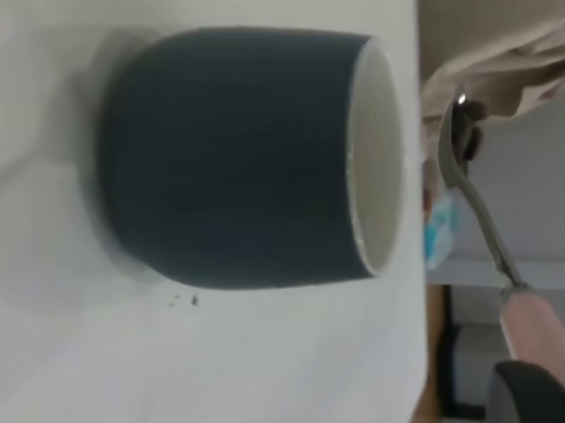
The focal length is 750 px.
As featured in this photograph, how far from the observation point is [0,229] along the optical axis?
0.217 m

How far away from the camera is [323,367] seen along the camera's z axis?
487mm

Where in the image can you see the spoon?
(449, 161)

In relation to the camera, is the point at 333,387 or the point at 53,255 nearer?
the point at 53,255

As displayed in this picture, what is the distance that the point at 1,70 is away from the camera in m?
0.219

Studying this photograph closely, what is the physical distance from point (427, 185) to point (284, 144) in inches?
41.58

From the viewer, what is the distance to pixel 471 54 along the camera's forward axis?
957 mm

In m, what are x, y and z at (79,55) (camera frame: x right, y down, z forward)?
(-0.067, -0.052, 0.252)

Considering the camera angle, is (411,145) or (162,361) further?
(411,145)

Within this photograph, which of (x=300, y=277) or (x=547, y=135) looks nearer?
(x=300, y=277)

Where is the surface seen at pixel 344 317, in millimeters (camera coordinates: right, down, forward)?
(44, 76, 530)

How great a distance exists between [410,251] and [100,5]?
523 mm

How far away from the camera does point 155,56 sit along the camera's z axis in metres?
0.255

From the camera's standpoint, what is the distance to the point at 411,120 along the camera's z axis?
29.43 inches

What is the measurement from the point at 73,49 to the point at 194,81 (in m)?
0.043

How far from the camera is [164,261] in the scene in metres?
0.256

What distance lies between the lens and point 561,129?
1391mm

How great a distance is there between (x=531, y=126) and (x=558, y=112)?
51mm
